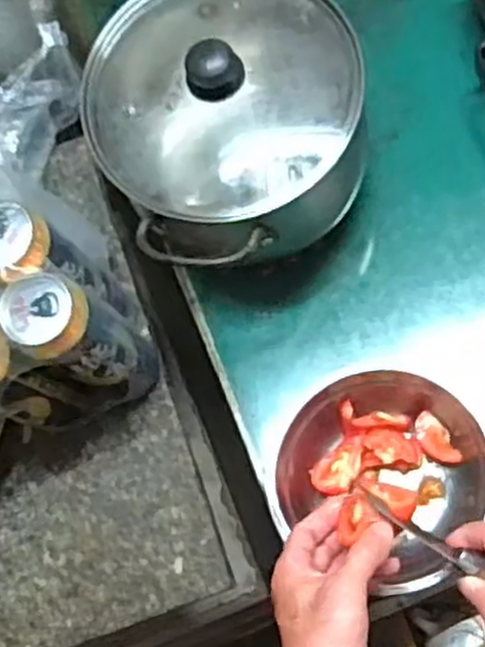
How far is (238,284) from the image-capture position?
0.725 metres

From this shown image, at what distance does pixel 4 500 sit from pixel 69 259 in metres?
0.246

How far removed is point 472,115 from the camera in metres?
0.756

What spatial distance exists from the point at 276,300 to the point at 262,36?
212mm

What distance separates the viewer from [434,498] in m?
0.604

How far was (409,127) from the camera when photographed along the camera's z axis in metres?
0.748

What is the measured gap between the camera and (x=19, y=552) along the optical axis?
0.705 m

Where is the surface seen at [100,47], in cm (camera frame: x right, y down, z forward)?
(-10.2, -20.6, 66.5)

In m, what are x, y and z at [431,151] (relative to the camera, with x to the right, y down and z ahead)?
(0.185, -0.160, 0.740)

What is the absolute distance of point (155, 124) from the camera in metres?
0.637

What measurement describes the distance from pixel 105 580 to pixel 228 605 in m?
0.205

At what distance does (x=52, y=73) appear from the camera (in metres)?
0.777

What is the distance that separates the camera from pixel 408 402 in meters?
0.633

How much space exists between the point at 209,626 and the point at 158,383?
1.047 feet

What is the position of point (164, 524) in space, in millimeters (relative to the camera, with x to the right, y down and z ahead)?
(-70, 186, 681)

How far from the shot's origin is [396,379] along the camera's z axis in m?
0.635
